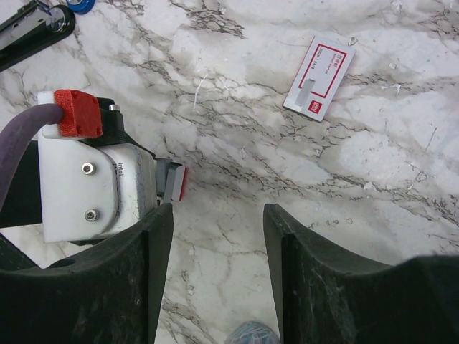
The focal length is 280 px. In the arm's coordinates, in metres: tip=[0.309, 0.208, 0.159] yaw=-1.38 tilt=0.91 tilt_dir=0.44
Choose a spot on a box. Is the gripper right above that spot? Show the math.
Box: at (327, 60)
Spot straight below the gripper: (264, 189)
Offset right in the picture ~ 0.060 m
Offset up in the picture ~ 0.118 m
Picture right, in the arm's axes = (cos(yaw), sin(yaw)) = (cos(-1.38), sin(-1.38)) = (0.190, -0.982)
Picture up, in the arm's axes = (-sin(yaw), cos(yaw)) = (0.982, 0.190)
Move = offset right * picture right + offset up * picture up = 0.060 * (0.190, -0.982) + 0.118 * (0.982, 0.190) = (0.127, -0.037) m
Target = tip + move = (0.309, 0.208) + (0.127, -0.037) = (0.436, 0.171) m
Distance to move = sqrt(0.127**2 + (-0.037)**2) = 0.132 m
Lined up (within 0.02 m)? 0.132 >= 0.02, so no
